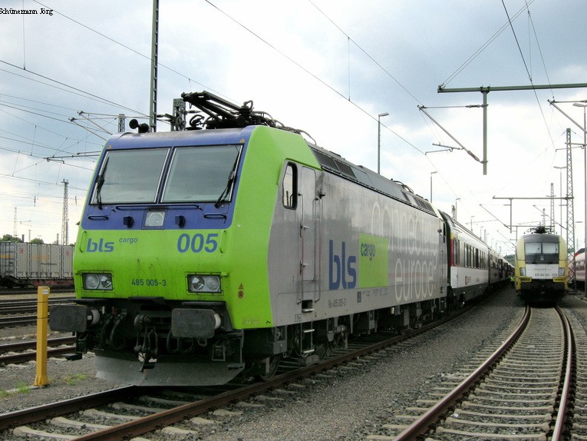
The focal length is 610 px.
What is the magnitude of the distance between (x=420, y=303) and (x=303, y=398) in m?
9.64

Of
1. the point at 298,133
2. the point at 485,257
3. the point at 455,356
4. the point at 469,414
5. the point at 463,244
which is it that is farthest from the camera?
the point at 485,257

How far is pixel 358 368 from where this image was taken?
10.8 metres

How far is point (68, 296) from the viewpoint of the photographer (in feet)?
89.8

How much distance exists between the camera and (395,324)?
14437mm

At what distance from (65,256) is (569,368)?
3779 cm

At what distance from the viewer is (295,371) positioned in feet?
30.4

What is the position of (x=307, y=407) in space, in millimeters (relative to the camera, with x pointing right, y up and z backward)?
(172, -2323, -7594)

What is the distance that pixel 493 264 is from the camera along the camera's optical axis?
43.7m

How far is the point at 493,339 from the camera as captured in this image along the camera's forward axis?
51.0 ft

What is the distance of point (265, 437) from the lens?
243 inches

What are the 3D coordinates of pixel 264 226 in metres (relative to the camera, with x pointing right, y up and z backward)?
(-0.35, -0.07, -7.36)

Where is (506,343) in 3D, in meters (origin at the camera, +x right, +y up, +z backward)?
(4.86, -2.82, -13.99)

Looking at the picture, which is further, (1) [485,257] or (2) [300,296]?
(1) [485,257]

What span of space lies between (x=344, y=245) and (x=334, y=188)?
0.99m

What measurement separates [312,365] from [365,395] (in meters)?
1.75

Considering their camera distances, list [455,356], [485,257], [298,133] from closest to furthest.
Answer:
[298,133] → [455,356] → [485,257]

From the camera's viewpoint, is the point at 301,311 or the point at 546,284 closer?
the point at 301,311

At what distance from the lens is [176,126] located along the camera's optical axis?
1485cm

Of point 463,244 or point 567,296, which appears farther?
point 567,296

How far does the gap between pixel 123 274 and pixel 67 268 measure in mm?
38056

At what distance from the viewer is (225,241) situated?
6916 millimetres

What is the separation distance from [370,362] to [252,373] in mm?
3948
